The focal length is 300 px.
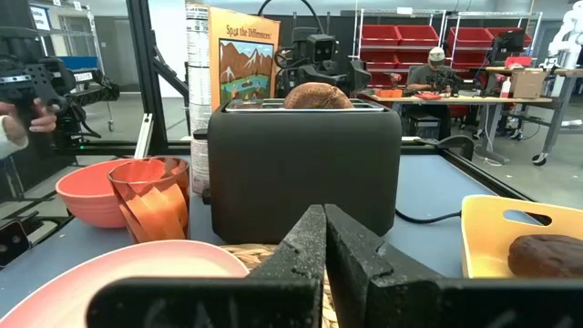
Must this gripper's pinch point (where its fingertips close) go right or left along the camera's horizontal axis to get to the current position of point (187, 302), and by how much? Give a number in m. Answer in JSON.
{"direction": "left", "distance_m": 0.023}

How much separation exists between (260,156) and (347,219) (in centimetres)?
25.0

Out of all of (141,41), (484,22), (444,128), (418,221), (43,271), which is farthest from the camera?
(484,22)

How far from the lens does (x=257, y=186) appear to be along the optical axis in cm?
34.5

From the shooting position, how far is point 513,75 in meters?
2.768

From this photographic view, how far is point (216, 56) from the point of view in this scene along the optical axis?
397mm

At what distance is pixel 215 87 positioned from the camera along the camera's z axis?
40.5cm

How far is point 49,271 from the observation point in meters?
0.341

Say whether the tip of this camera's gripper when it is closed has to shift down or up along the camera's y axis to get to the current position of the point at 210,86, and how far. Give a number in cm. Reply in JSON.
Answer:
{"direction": "up", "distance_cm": 12.6}

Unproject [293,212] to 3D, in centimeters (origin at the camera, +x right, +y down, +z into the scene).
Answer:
(0.1, 5.7, 36.2)

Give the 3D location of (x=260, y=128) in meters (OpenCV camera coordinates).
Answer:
(-0.037, -0.042, 0.326)

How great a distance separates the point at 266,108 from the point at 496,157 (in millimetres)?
3451

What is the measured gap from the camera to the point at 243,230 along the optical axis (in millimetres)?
364

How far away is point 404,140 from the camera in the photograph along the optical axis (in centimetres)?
80.1

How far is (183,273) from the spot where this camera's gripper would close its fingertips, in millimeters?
244

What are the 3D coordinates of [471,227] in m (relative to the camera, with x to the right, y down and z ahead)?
(0.220, 0.076, 0.362)

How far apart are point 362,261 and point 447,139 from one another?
76.8 cm

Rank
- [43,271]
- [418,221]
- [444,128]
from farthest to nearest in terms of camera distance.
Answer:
[444,128] > [418,221] > [43,271]

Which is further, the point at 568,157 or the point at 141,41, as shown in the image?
the point at 568,157

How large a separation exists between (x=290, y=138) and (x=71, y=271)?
25.1cm

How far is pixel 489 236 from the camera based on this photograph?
360 mm

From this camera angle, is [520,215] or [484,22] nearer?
[520,215]

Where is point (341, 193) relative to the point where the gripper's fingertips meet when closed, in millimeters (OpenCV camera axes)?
(48, 16, 254)

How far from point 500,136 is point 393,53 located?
5.678ft

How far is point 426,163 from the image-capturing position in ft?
2.275

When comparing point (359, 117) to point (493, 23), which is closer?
point (359, 117)

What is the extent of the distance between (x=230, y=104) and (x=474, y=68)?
3988 mm
